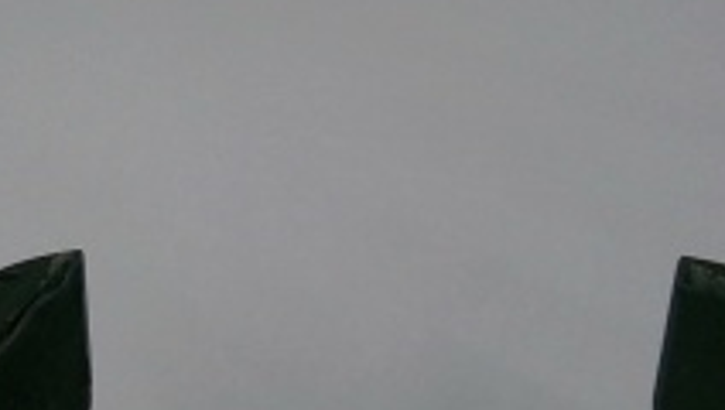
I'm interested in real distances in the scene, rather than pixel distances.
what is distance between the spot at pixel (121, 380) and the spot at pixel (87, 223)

about 67 mm

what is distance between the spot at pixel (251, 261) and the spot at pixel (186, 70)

about 119 mm

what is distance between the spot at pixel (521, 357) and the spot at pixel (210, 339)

about 85 mm

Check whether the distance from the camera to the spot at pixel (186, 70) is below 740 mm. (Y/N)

Y

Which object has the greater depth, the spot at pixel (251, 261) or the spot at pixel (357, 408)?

the spot at pixel (251, 261)

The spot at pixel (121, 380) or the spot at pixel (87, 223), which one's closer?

the spot at pixel (121, 380)

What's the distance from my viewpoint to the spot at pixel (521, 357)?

about 202 mm

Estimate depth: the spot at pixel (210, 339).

about 206 mm

